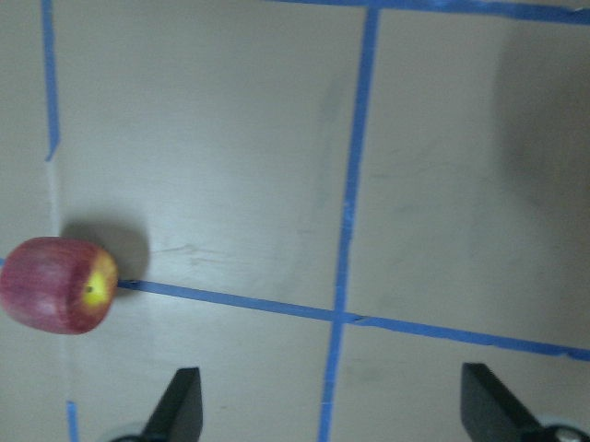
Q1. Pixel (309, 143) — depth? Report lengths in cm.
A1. 31.8 cm

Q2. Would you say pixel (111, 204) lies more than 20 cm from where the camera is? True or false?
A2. True

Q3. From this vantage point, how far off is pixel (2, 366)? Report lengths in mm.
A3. 418 mm

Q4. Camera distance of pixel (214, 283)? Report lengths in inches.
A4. 14.2 in

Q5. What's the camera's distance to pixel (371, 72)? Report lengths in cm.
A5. 29.9 cm

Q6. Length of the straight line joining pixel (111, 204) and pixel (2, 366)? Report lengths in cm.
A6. 21.6 cm

